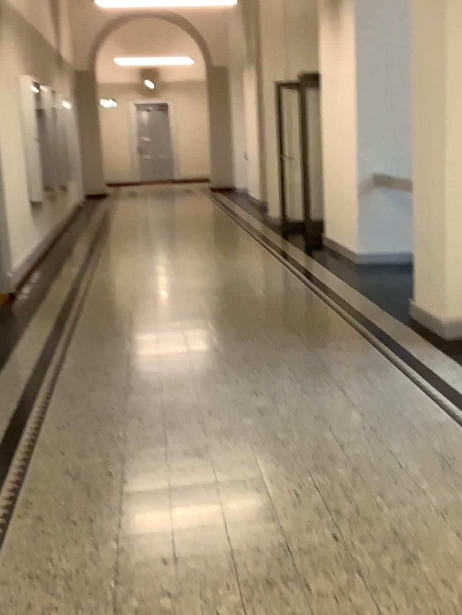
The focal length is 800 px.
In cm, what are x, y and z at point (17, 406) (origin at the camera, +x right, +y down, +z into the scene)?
(-119, 55, 456)

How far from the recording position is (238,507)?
10.5 ft

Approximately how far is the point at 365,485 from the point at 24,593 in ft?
4.57

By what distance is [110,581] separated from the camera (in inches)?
108

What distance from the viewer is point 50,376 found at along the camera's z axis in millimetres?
5059

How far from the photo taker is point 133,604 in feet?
8.54

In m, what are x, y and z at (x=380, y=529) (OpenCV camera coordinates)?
(0.55, 0.81, 2.96)

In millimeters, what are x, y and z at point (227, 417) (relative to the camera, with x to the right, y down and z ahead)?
(-19, 568, 4201)

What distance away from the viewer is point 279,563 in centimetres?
278

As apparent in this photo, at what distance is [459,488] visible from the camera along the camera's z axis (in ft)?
10.6

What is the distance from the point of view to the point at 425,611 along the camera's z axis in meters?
2.46

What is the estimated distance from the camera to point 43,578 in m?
2.79

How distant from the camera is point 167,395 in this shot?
15.1ft
